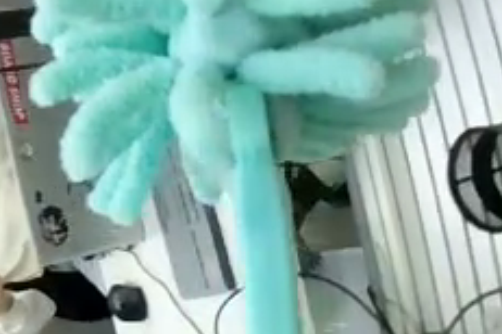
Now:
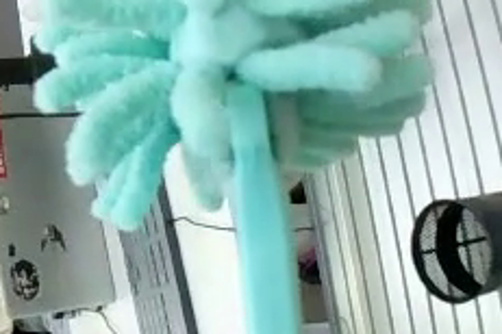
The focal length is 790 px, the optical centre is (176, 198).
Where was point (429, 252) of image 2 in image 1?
[464, 181]
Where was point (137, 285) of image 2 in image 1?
[168, 223]
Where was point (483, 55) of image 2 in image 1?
out of view
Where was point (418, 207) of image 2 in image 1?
[451, 136]
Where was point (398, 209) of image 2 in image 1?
[429, 135]
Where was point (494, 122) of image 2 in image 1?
out of view
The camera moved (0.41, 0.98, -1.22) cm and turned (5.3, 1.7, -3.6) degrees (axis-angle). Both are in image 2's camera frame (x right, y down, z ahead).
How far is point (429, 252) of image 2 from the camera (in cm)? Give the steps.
Same point in image 1: (464, 181)
Lens distortion: too large to triangulate
Estimated depth ≈ 51.7 cm
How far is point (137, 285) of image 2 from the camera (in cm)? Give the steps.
Same point in image 1: (168, 223)
Lens distortion: small
Without the rotation = (168, 223) rotated by (-5.3, -1.7, 3.6) degrees = (141, 295)
Disparity in y = 295 − 285 = 10 px
Pixels from centre = 295 − 198 = 97 px
Depth = (focal length × move down − pixels from centre × move ahead) ÷ disparity = (790 × 0.98 − 97 × (-1.22)) ÷ 10 = (774.2 − (-118.34)) ÷ 10 = 892.54 ÷ 10 = 89.3 cm
